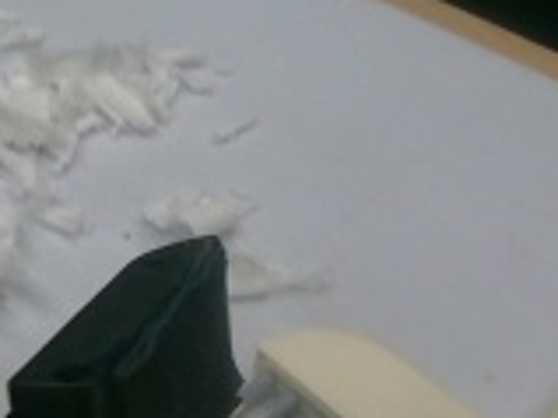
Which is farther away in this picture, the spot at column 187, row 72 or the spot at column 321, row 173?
the spot at column 187, row 72
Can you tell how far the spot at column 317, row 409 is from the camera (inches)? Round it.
about 8 inches
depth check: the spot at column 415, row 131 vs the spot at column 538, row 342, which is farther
the spot at column 415, row 131
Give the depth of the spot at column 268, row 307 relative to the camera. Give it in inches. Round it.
about 10 inches
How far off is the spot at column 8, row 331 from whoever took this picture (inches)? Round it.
about 10 inches
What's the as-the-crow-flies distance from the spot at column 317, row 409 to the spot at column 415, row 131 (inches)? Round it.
about 8 inches
